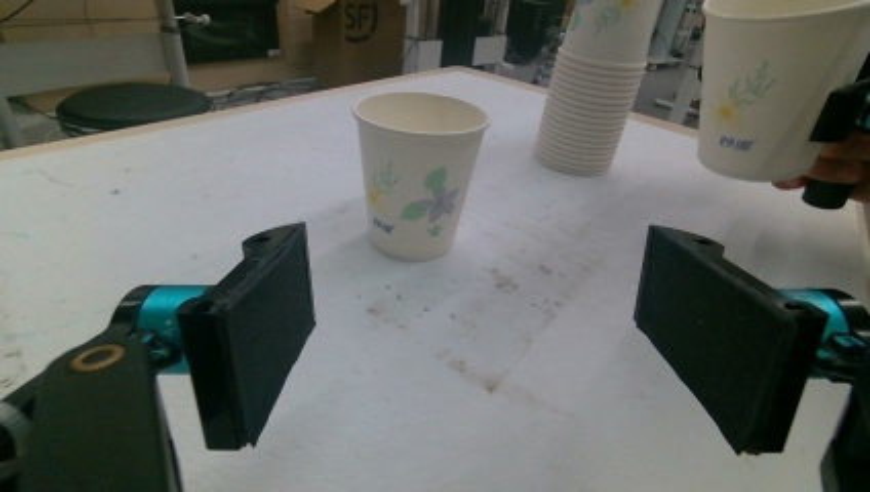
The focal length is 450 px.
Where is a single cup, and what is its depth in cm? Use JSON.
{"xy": [419, 173], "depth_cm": 22.4}
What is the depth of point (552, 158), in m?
0.394
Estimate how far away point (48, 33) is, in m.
1.601
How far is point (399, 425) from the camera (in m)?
0.172
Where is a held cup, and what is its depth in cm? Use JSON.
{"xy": [772, 87], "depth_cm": 20.1}
